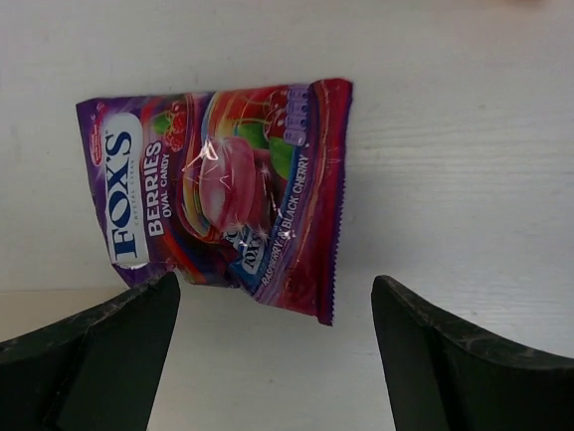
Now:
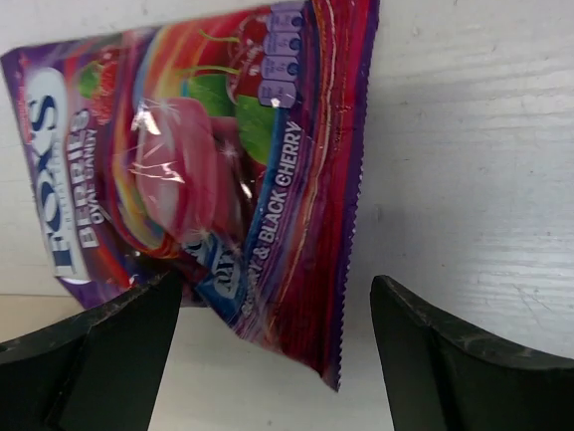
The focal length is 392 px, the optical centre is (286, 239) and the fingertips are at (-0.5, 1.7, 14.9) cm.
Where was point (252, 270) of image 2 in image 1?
[275, 247]
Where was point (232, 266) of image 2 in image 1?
[257, 248]
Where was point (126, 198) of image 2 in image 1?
[188, 200]
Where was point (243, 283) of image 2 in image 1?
[265, 260]
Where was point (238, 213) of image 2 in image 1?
[268, 210]
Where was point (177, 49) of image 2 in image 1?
[228, 107]
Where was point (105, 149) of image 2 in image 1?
[178, 167]
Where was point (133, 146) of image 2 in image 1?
[198, 165]
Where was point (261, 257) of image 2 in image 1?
[283, 238]
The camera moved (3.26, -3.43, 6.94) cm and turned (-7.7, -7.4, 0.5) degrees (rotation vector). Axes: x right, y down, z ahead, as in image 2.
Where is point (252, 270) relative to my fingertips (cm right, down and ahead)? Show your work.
In image 1: (275, 247)
Lens distortion: small
With the camera's turn undone = (275, 247) rotated by (7.7, 7.4, -0.5) degrees = (326, 194)
Parallax in y = 194 - 270 = -76 px
Pixels from centre = 194 - 239 = -45 px
Depth = (focal length * move down - pixels from centre * move ahead) / parallax = (392 * (-3.43) - (-45) * 6.94) / (-76) = (-1344.56 - (-312.3)) / (-76) = -1032.26 / (-76) = 13.6 cm
Right of the camera = (x - centre x) * depth / focal length = (252 - 286) * 13.6 / 392 = -1.2 cm
Down from the camera = (y - centre y) * depth / focal length = (270 - 239) * 13.6 / 392 = 1.1 cm
Offset = (right, down, depth) - fingertips = (-1.2, 1.1, 13.6) - (-0.5, 1.7, 14.9) = (-0.7, -0.6, -1.3) cm
Between the fingers? maybe
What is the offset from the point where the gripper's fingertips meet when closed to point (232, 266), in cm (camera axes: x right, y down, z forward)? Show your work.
In image 1: (257, 248)
Lens distortion: small
With the camera's turn undone = (257, 248) rotated by (7.7, 7.4, -0.5) degrees = (308, 195)
Parallax in x = 308 - 232 = 76 px
Pixels from centre = 308 - 286 = 22 px
Depth = (focal length * move right - pixels from centre * move ahead) / parallax = (392 * 3.26 - 22 * 6.94) / 76 = (1277.92 - 152.68) / 76 = 1125.24 / 76 = 14.8 cm
Right of the camera = (x - centre x) * depth / focal length = (232 - 286) * 14.8 / 392 = -2.0 cm
Down from the camera = (y - centre y) * depth / focal length = (266 - 239) * 14.8 / 392 = 1.0 cm
Offset = (right, down, depth) - fingertips = (-2.0, 1.0, 14.8) - (-0.5, 1.7, 14.9) = (-1.5, -0.7, -0.1) cm
Between the fingers? yes
